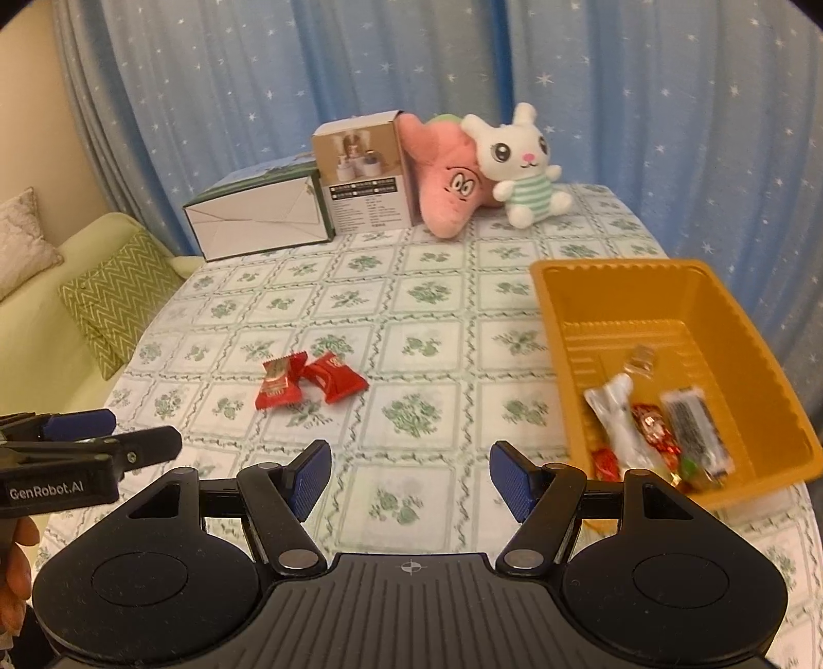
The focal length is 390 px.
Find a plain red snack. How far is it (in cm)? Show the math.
Pixel: (327, 372)
Edges: (317, 359), (349, 395)
Size in pixels = √((349 − 317)² + (395 − 359)²) = 48 px
Real size ≈ 4.7 cm
Depth = focal length × real size ÷ size in pixels = 390 × 4.7 ÷ 48 = 38.2 cm
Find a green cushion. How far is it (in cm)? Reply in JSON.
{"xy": [112, 300], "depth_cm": 96.3}
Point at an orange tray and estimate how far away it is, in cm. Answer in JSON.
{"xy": [601, 307], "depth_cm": 36.6}
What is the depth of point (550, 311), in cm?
30.8
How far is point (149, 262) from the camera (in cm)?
107.8
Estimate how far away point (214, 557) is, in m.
0.053
